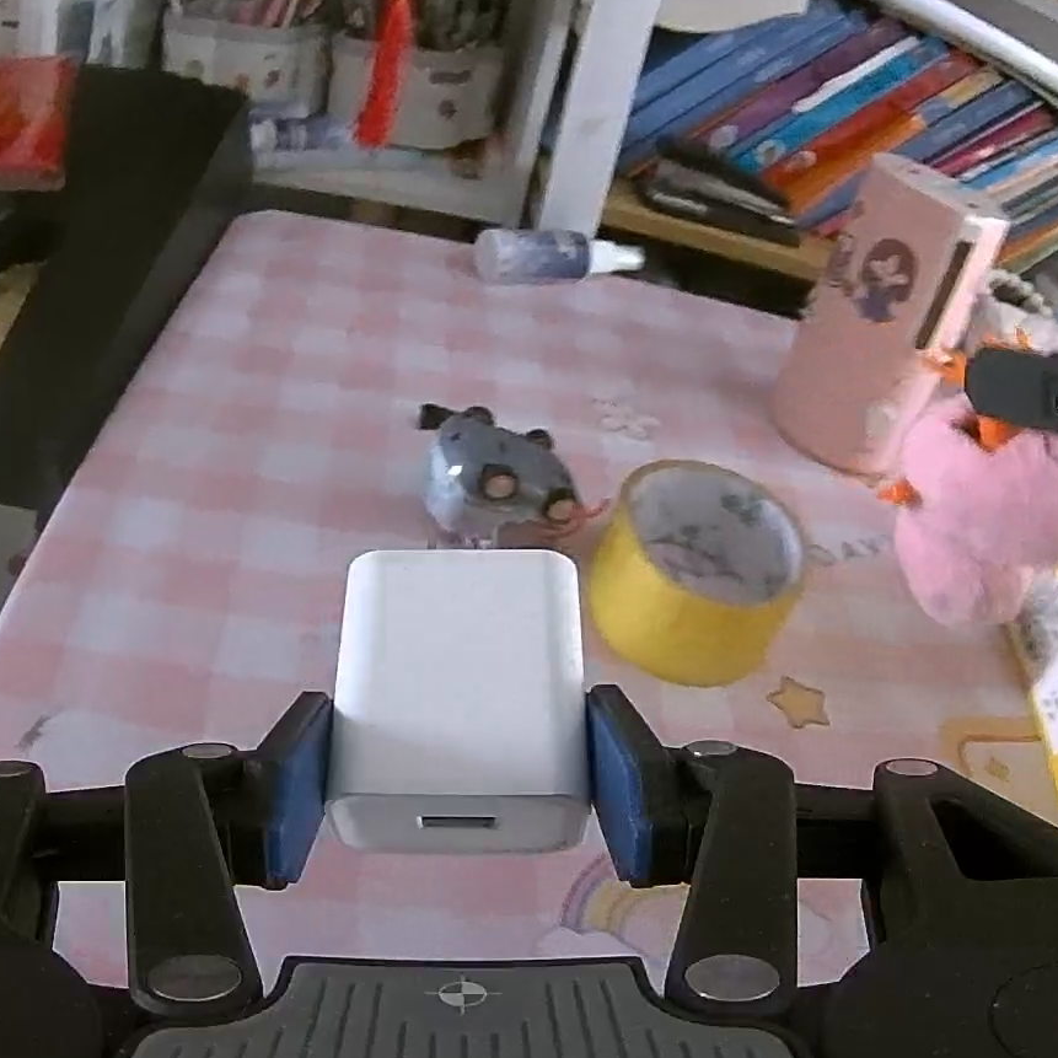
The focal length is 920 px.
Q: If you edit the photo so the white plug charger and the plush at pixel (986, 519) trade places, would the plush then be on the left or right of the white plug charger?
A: left
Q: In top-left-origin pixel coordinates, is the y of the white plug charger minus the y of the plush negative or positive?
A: positive
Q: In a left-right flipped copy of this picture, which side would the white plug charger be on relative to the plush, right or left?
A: right
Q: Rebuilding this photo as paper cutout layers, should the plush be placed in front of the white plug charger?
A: no
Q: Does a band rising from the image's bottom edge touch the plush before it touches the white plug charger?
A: no
